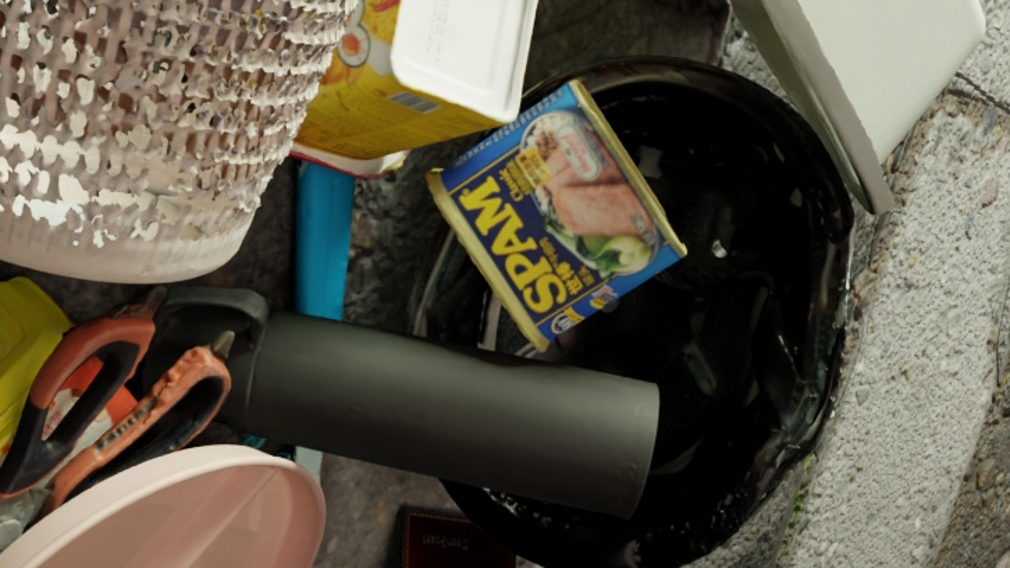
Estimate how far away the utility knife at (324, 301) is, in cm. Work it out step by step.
Edges: (324, 167), (314, 477)
True size parallel to the image plane ≈ 16.8 cm
Apparent size = √((324 - 314)² + (477 - 167)²) = 310 px
Focal length ≈ 1280 px
Depth = focal length · true size / apparent size = 1280 · 16.8 / 310 = 69.4 cm
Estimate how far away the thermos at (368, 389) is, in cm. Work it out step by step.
Edges: (154, 337), (654, 454)
True size parallel to the image plane ≈ 24.7 cm
Apparent size = √((654 - 154)² + (454 - 337)²) = 514 px
Depth = focal length · true size / apparent size = 1280 · 24.7 / 514 = 61.5 cm
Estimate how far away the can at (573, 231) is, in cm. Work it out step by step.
Edges: (501, 126), (616, 302)
True size parallel to the image plane ≈ 9.9 cm
Apparent size = √((616 - 501)² + (302 - 126)²) = 210 px
Depth = focal length · true size / apparent size = 1280 · 9.9 / 210 = 60.3 cm
